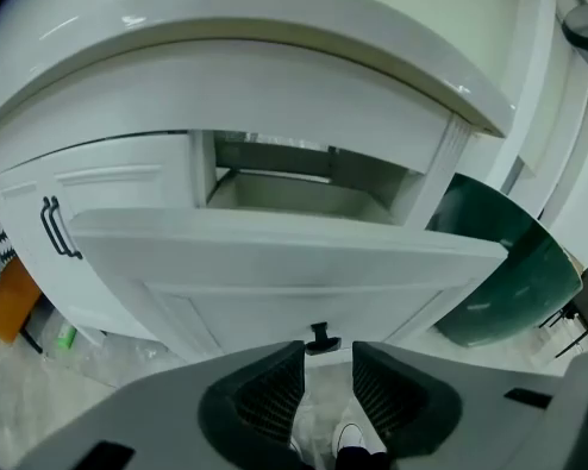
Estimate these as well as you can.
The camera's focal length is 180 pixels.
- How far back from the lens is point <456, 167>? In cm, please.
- approximately 19.1 centimetres
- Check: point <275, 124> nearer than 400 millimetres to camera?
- yes
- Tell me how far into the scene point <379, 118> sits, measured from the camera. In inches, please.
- approximately 6.5 inches
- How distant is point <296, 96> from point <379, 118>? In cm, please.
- approximately 8.8 centimetres
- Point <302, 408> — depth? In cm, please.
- approximately 41.0 centimetres
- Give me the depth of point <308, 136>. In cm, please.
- approximately 17.9 centimetres
